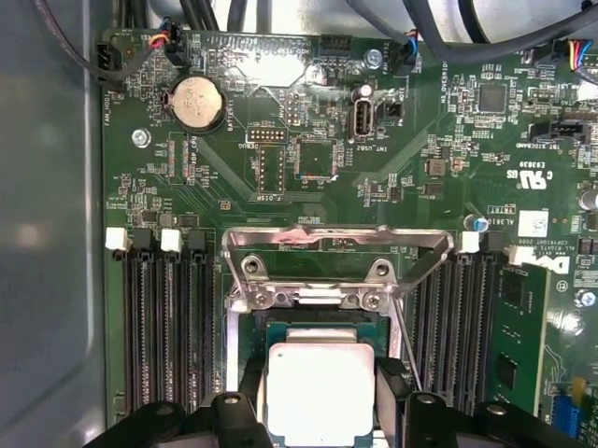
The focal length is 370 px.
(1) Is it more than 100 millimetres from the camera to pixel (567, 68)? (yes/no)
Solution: yes
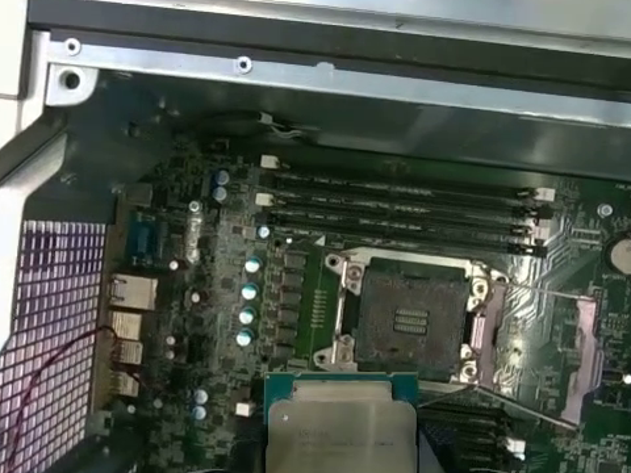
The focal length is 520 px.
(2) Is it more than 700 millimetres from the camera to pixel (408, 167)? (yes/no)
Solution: no
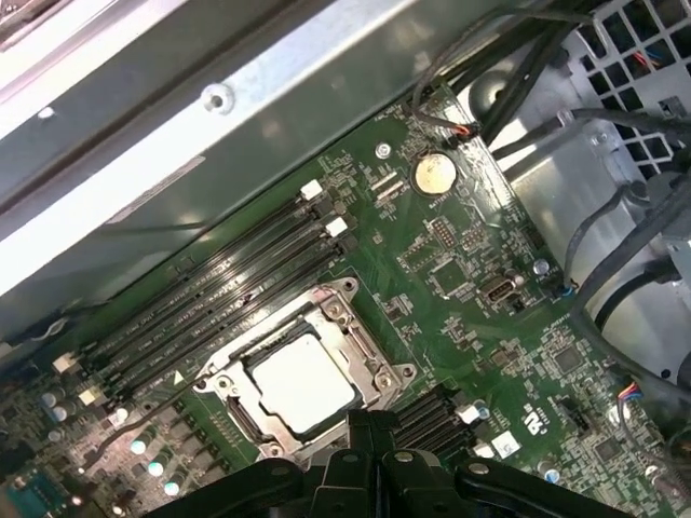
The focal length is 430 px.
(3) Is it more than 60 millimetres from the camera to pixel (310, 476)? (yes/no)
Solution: yes
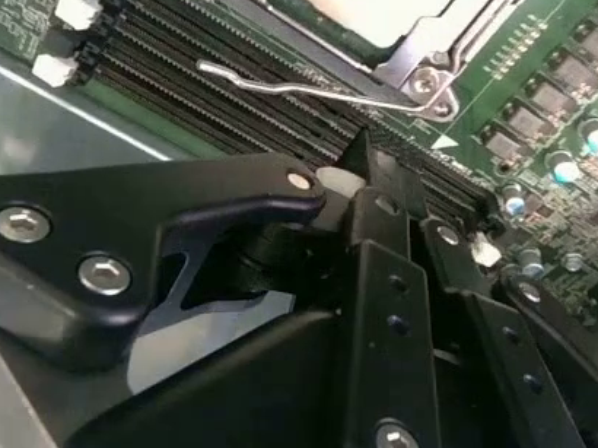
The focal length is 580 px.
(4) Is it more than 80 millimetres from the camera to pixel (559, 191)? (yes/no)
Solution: yes
